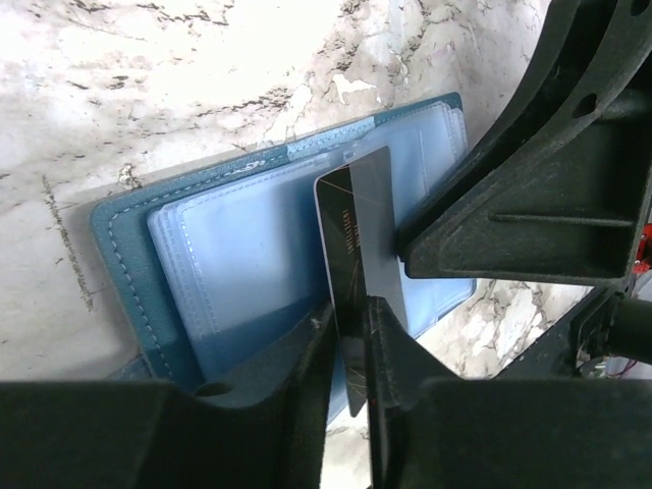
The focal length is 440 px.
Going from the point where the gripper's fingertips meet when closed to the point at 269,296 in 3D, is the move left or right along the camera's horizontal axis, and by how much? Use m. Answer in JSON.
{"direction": "left", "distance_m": 0.026}

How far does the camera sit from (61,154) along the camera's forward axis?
0.103 metres

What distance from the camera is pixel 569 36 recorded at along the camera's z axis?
0.509 feet

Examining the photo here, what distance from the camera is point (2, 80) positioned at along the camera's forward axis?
0.095 meters

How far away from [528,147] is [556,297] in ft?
0.768

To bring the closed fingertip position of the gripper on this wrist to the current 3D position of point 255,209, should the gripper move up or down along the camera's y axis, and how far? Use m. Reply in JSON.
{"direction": "up", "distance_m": 0.031}

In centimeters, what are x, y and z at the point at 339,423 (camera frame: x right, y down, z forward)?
(0.6, 7.4, 18.1)

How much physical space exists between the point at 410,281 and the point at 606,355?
0.359m

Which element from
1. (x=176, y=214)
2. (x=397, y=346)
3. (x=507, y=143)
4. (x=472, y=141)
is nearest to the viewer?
(x=397, y=346)

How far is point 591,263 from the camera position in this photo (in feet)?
0.510

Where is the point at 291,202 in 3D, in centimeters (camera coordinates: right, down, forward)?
(-1.0, -1.3, 14.0)

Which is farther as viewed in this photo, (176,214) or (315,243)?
(315,243)

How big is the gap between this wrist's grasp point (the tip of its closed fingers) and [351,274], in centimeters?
1.0

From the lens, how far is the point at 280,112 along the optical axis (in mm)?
138

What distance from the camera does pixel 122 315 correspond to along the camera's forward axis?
117mm

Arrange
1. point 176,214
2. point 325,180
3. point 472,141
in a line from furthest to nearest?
point 472,141 → point 325,180 → point 176,214

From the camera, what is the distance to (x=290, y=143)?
14.2 centimetres

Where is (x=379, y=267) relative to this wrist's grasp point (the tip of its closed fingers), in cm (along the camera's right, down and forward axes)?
(1.2, -1.2, 1.5)

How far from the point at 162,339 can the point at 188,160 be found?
48 mm

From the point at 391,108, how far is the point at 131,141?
0.321 feet

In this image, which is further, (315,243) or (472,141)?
(472,141)

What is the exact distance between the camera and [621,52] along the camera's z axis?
127mm

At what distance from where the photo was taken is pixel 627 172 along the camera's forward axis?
0.463ft

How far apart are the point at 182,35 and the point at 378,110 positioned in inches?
2.99

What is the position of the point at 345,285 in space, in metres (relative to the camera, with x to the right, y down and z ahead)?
(0.007, 0.014, 0.149)

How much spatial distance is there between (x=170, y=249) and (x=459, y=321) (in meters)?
0.168

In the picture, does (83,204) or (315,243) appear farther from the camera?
(315,243)
